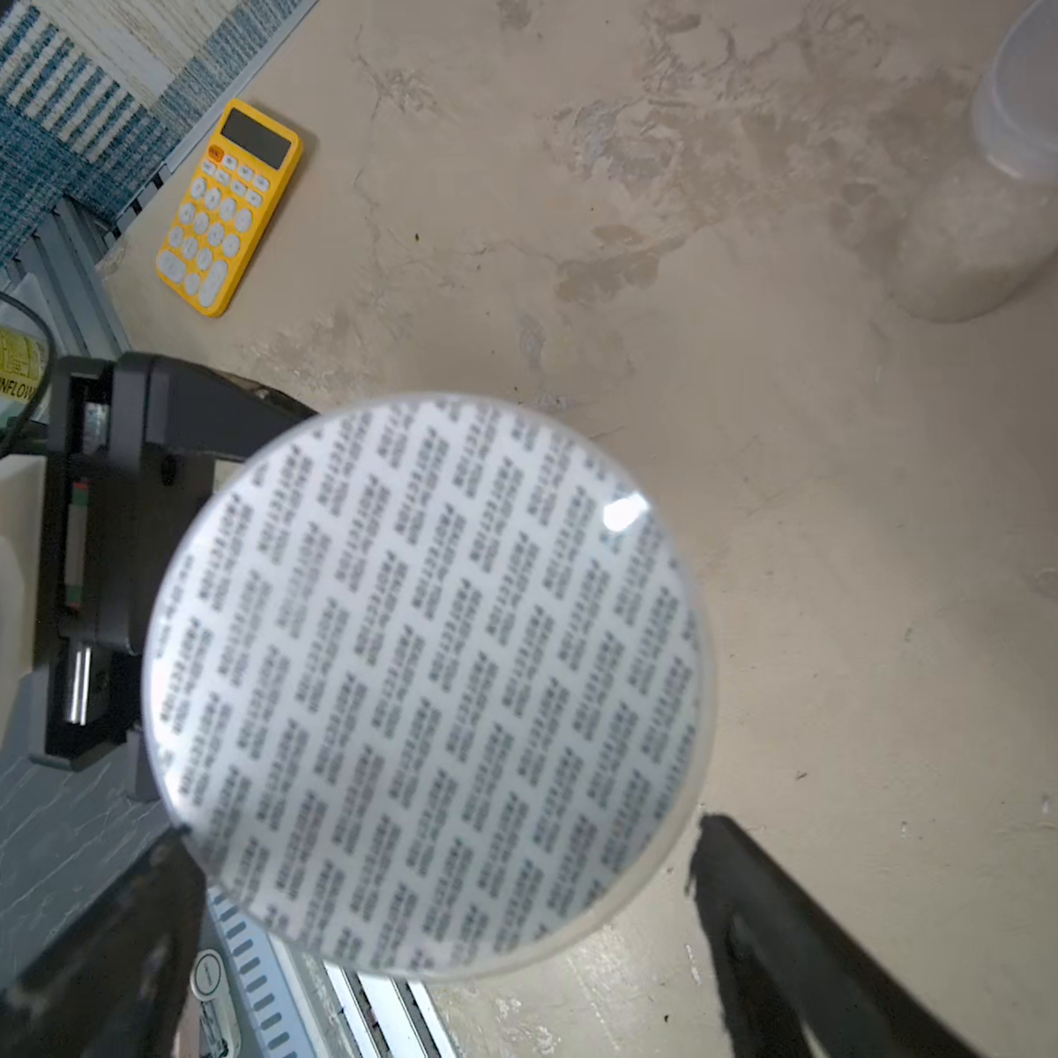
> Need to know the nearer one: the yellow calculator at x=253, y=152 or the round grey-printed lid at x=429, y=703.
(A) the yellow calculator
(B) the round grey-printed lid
B
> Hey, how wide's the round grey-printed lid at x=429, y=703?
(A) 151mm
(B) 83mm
B
